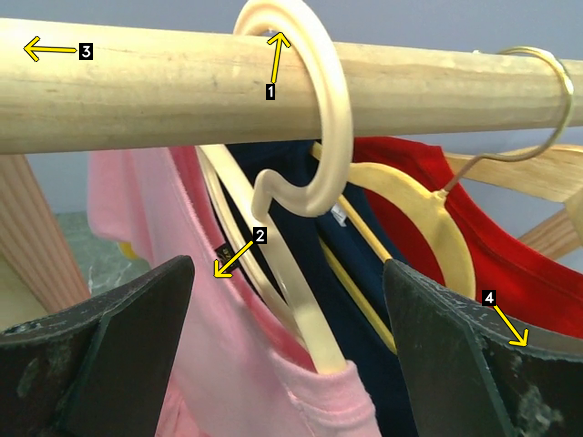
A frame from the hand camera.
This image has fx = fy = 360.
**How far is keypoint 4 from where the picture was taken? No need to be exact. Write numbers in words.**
seven centimetres

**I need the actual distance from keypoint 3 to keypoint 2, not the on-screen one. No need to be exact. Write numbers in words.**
fourteen centimetres

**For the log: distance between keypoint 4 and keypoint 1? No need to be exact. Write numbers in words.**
nine centimetres

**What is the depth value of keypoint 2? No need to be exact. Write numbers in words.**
nineteen centimetres

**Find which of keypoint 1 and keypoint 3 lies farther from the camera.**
keypoint 1

